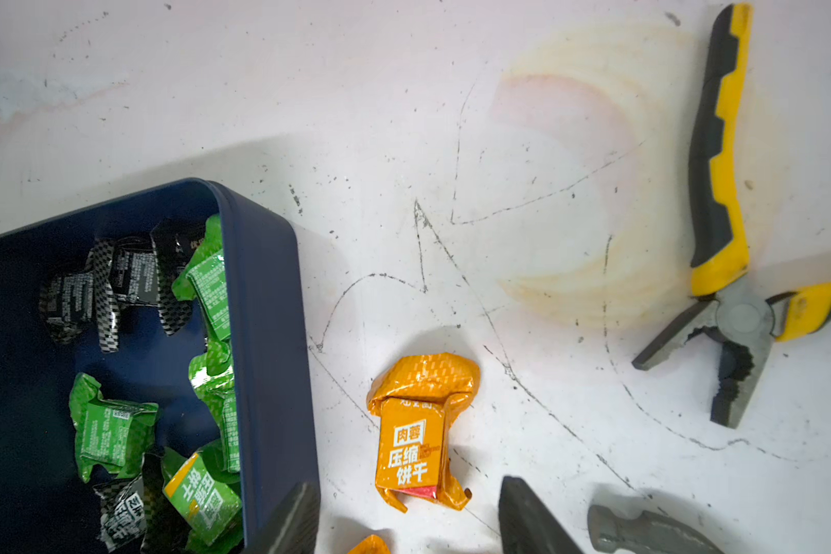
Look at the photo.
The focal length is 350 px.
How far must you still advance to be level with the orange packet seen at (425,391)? 7.9 centimetres
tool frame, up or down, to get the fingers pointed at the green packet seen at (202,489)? down
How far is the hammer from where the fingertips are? 13.1 centimetres
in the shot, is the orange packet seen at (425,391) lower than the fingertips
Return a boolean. false
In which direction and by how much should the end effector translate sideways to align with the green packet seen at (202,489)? 11.6 centimetres to the left
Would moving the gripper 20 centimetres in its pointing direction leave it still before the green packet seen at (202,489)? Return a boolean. false
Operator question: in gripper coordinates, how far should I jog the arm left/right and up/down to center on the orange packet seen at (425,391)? 1.0 centimetres to the right, 3.0 centimetres down
